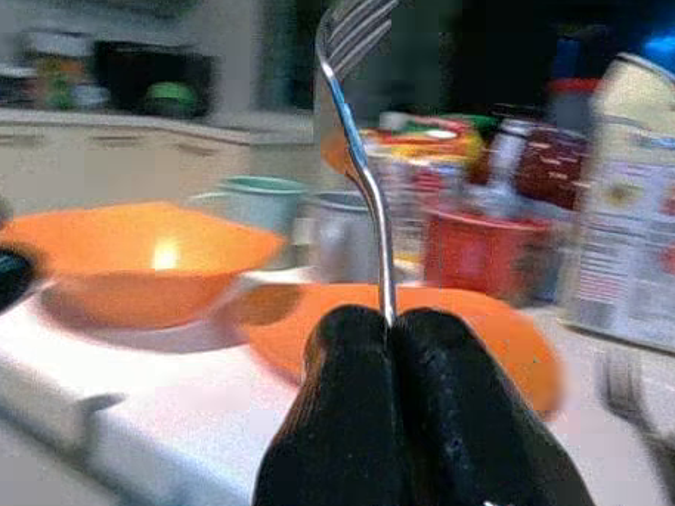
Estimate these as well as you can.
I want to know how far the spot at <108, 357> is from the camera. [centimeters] 35.1 cm
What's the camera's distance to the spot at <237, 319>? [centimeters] 40.8 cm
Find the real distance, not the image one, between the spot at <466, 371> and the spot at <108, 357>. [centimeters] 32.1 cm
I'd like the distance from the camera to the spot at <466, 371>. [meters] 0.072 m
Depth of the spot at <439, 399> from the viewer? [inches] 2.7 in
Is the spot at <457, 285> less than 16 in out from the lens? no
